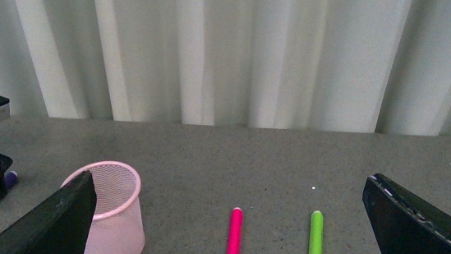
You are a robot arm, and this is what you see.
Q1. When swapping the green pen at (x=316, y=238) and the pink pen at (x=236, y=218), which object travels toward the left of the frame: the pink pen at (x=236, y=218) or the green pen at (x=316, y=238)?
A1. the green pen

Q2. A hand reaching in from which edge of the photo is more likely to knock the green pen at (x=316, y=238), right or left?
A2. right

